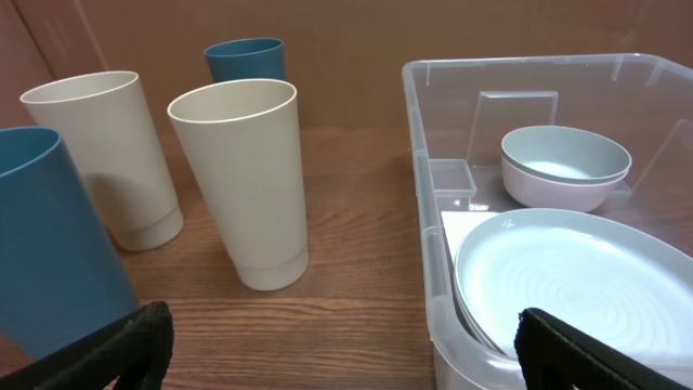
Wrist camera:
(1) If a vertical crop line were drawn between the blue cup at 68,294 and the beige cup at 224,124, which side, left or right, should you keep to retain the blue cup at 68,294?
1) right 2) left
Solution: 2
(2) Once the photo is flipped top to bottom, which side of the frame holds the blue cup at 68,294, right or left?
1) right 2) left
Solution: 2
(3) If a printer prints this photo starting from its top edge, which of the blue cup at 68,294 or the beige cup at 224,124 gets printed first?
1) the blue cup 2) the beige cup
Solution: 2
